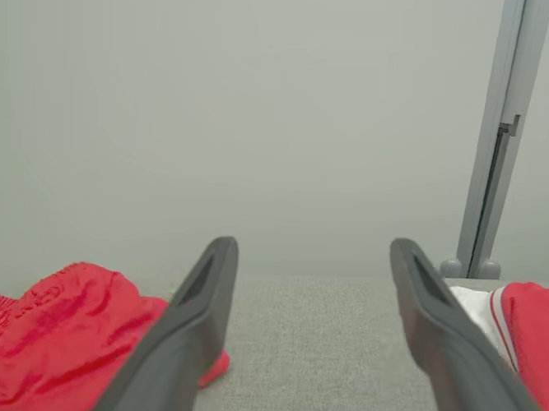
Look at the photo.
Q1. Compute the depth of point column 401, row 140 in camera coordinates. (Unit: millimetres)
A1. The depth is 643 millimetres.

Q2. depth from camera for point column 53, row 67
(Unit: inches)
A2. Maybe 26.7 inches.

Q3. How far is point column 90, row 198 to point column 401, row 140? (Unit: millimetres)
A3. Straight line: 547 millimetres.

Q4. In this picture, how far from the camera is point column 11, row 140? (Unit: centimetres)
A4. Point column 11, row 140 sits about 73.2 centimetres away.

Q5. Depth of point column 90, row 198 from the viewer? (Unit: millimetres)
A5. I'd say 753 millimetres.

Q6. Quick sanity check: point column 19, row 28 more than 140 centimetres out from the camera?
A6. no

